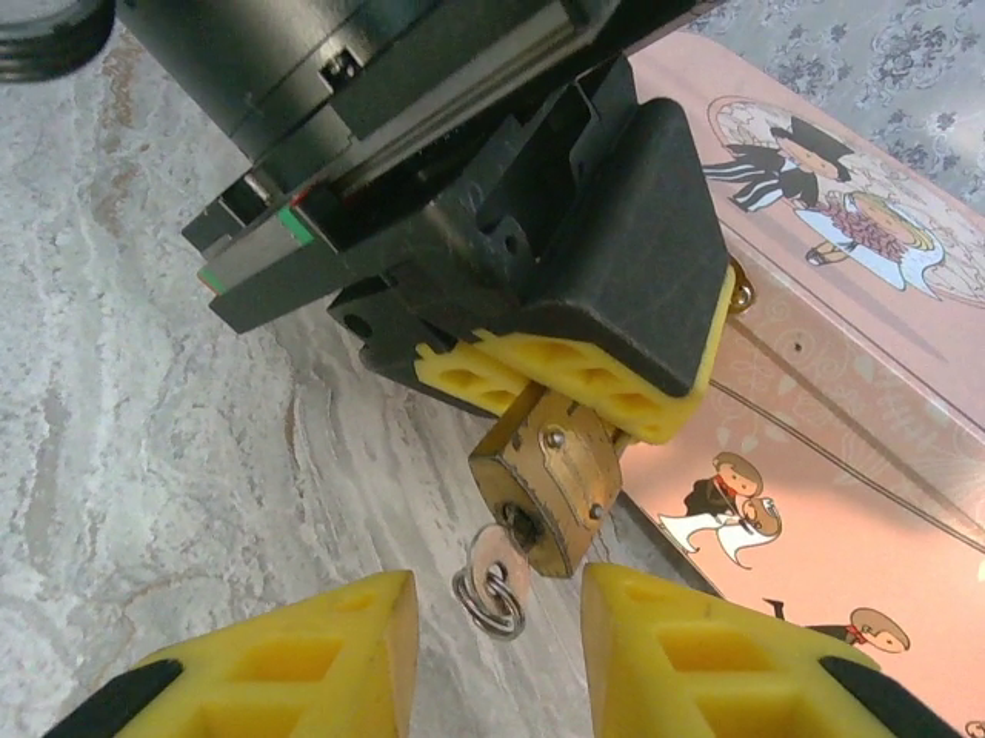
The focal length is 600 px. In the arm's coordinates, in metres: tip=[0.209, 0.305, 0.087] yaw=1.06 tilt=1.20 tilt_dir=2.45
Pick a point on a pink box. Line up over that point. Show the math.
Pink box: at (842, 408)
Where the gripper would land: (381, 699)
Offset right in the image: about 0.081 m
Offset up in the image: about 0.049 m
Image right, in the arm's axes = (cos(yaw), sin(yaw)) = (cos(1.06), sin(1.06)) = (0.489, 0.872)
Image up, in the arm's axes = (-sin(yaw), cos(yaw)) = (-0.872, 0.489)
Move = offset right * image right + offset up * image up = 0.081 * (0.489, 0.872) + 0.049 * (-0.872, 0.489) = (-0.003, 0.095) m
Goal = tip + move = (0.209, 0.305) + (-0.003, 0.095) = (0.206, 0.400) m
Length of the move = sqrt((-0.003)^2 + 0.095^2) = 0.095 m
Lined up already (within 0.02 m)? 0.095 >= 0.02, so no
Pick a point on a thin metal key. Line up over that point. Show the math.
Thin metal key: at (490, 585)
Where the gripper would land: (381, 699)
Offset right in the image: about 0.004 m
Offset up in the image: about 0.008 m
Image right, in the arm's axes = (cos(yaw), sin(yaw)) = (cos(1.06), sin(1.06)) = (0.489, 0.872)
Image up, in the arm's axes = (-sin(yaw), cos(yaw)) = (-0.872, 0.489)
Move = offset right * image right + offset up * image up = 0.004 * (0.489, 0.872) + 0.008 * (-0.872, 0.489) = (-0.005, 0.007) m
Goal = tip + move = (0.209, 0.305) + (-0.005, 0.007) = (0.204, 0.312) m
Length of the move = sqrt((-0.005)^2 + 0.007^2) = 0.009 m
Lined up already (within 0.02 m)? 0.009 < 0.02, so yes
